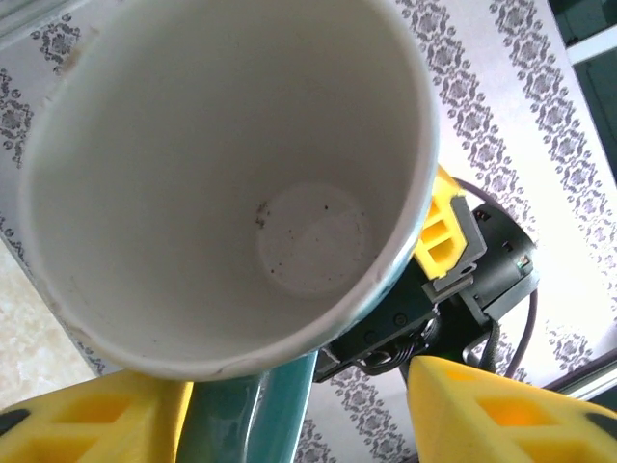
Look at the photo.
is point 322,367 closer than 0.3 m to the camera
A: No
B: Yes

B

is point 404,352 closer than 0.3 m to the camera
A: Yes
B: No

A

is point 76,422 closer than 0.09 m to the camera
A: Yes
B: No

A

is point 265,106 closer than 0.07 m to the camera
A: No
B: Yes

A

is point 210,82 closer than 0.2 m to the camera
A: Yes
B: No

A

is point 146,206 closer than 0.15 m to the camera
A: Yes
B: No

A

